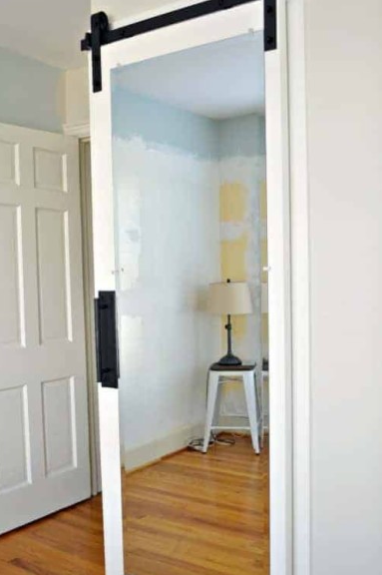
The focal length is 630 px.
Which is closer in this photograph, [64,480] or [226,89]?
[226,89]

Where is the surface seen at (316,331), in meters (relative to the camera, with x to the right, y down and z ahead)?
(0.42, 0.15, 2.10)

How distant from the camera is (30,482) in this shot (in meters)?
3.40

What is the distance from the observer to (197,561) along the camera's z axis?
7.83 feet

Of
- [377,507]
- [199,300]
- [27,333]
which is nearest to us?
[377,507]

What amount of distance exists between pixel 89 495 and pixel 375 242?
2535mm

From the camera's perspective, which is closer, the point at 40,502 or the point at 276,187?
the point at 276,187

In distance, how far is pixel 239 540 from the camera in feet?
7.52

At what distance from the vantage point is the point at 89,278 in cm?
383

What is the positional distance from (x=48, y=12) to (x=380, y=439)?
2.37 m

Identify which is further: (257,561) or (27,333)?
(27,333)

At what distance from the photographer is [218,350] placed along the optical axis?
2.30 metres

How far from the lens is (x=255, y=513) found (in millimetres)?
2218

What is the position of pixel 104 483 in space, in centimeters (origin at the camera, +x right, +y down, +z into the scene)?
(-35, 79, 252)

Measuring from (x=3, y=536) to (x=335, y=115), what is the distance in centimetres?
261

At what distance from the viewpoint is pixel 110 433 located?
2.50m

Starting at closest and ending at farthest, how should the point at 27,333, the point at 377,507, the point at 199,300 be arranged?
the point at 377,507 → the point at 199,300 → the point at 27,333

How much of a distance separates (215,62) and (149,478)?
159cm

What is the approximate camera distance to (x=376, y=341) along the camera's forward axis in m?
2.00

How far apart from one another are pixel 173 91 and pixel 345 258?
3.01 ft

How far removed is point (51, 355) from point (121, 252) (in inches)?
49.9

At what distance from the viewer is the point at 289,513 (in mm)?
2124

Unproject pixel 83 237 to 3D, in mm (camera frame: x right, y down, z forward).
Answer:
(-639, -297, 3790)
